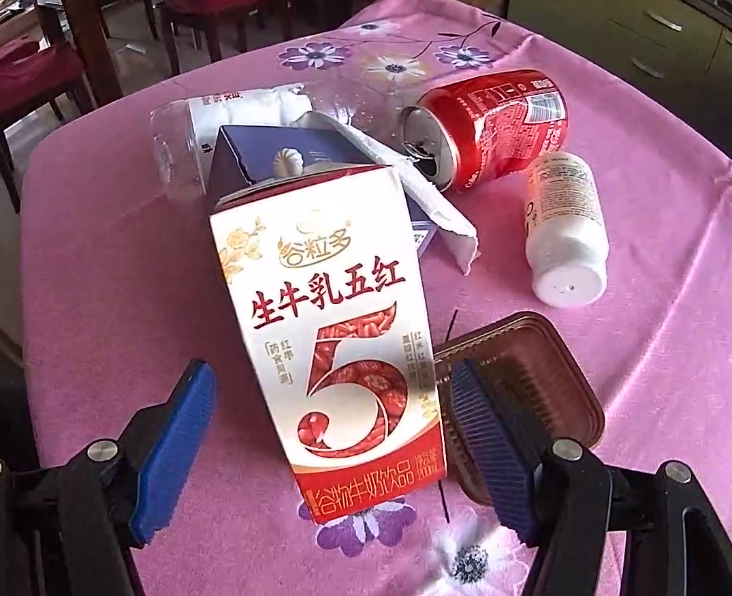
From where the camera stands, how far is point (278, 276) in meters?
0.106

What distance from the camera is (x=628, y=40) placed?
1.126 m

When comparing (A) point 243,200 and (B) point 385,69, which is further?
(B) point 385,69

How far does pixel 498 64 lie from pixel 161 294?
0.373 metres

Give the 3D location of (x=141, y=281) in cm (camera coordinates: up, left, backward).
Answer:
(0.7, 12.1, -20.3)

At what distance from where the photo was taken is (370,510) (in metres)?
0.149

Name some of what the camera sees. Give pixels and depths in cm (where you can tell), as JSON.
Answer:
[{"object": "red-and-white milk carton", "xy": [339, 332], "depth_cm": 11.6}, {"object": "brown plastic tray", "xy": [530, 380], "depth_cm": 16.1}, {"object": "red soda can", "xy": [496, 124], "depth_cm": 21.6}, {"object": "white tissue", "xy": [434, 196]}, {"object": "white pill bottle", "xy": [564, 223], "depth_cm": 17.9}]

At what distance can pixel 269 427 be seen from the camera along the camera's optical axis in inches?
6.55

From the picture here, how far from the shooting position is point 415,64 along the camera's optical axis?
349 millimetres

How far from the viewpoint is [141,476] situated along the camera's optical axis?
2.70 inches

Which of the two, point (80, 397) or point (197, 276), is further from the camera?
point (197, 276)

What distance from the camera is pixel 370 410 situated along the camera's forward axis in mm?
126

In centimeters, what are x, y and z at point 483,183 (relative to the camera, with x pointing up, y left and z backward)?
(7.1, -7.6, -25.4)

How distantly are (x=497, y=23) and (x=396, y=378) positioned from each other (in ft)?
1.462

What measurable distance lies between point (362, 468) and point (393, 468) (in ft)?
0.037

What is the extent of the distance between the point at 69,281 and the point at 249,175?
14.6 centimetres

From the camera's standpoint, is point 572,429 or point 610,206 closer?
point 572,429

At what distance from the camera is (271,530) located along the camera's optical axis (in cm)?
14.2
